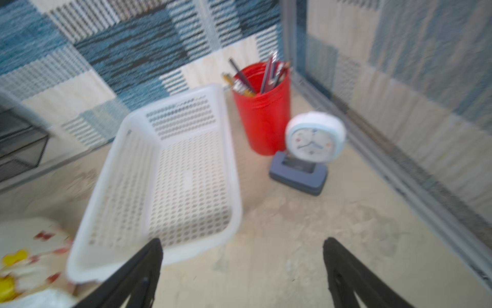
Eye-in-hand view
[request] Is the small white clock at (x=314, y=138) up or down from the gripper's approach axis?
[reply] To aim directly at the small white clock at (x=314, y=138), the end effector must shift, in its own frame, down.
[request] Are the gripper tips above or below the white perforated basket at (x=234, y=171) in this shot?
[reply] The gripper tips appear below the white perforated basket at (x=234, y=171) in the shot.
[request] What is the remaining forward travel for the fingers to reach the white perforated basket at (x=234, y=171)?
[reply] 17.3 centimetres or so.
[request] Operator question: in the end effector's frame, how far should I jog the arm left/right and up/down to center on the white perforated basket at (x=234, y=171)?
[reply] It's 1.7 centimetres to the left and 6.0 centimetres down.
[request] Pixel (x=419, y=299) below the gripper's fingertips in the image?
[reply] Yes.
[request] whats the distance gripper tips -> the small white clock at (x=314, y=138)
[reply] Close to 27.4 centimetres.
